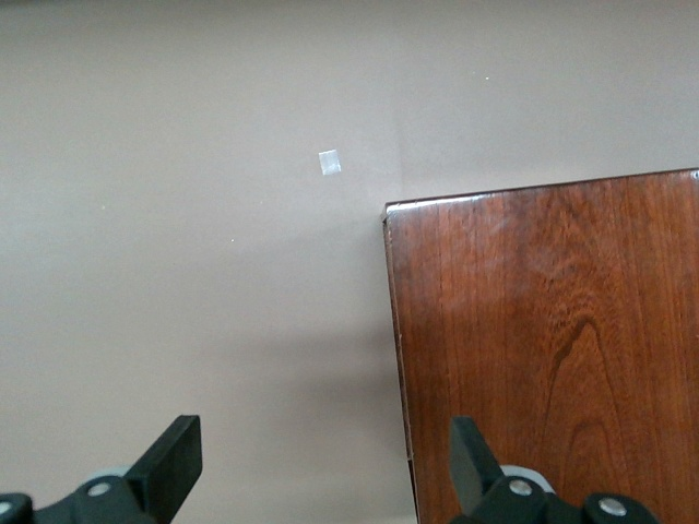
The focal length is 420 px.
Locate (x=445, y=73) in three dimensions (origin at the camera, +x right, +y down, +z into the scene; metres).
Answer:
(0.119, -0.249, 0.542)

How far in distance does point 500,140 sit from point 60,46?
594 millimetres

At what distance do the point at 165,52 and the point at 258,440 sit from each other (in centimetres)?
53.9

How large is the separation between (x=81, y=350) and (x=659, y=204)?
2.293 ft

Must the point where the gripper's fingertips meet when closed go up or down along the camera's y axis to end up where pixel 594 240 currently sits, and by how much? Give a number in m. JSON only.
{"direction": "up", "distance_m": 0.084}

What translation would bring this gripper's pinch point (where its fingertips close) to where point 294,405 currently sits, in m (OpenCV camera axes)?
(-0.070, 0.129, 0.419)

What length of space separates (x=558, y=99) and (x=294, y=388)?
516 millimetres

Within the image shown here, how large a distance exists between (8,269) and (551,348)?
690 mm

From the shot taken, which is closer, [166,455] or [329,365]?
[166,455]

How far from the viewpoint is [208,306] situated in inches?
22.74

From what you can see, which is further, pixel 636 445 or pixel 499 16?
pixel 499 16

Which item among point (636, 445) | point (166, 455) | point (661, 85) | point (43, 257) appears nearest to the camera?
point (166, 455)

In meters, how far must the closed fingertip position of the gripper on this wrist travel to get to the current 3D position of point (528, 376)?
0.253

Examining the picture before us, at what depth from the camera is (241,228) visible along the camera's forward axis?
568 mm

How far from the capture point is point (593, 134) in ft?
1.774

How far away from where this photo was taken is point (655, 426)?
35.8cm

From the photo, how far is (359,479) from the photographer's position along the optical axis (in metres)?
0.587

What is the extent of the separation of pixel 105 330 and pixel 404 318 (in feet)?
1.486

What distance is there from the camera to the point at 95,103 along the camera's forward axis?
56.2 cm

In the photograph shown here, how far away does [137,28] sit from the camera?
1.814 ft

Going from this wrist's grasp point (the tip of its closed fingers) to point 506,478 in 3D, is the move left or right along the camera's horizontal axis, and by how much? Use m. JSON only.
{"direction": "right", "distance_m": 0.051}

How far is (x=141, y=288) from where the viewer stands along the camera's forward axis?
579 millimetres

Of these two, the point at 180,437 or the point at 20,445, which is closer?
the point at 180,437

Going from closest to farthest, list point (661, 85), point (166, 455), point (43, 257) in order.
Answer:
point (166, 455) < point (661, 85) < point (43, 257)

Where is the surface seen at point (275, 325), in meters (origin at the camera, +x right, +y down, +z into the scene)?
(-0.105, 0.080, 0.576)

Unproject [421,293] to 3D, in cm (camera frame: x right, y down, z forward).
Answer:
(5.7, 2.2, 35.5)

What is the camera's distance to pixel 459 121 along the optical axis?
546 millimetres
